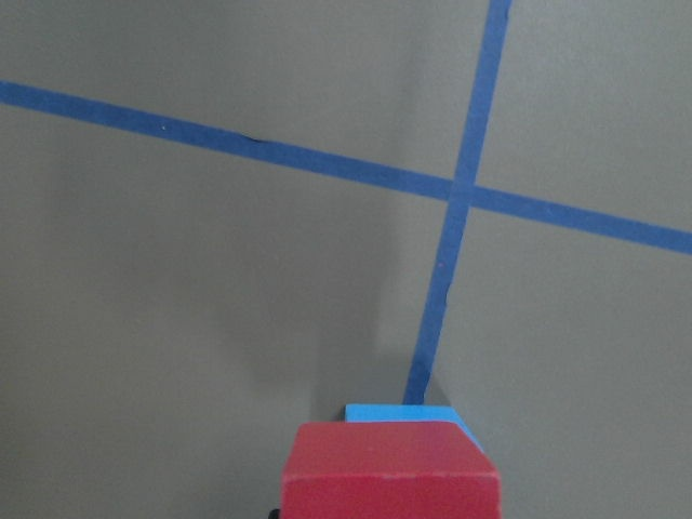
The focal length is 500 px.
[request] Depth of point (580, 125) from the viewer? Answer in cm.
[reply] About 22.5 cm.
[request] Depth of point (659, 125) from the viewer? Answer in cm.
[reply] About 22.6 cm.
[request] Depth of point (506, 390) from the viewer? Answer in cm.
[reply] About 23.0 cm.
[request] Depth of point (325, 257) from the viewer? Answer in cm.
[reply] About 22.4 cm.
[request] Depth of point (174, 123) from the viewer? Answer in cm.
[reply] About 21.9 cm.
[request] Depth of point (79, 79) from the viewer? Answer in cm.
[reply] About 21.7 cm.
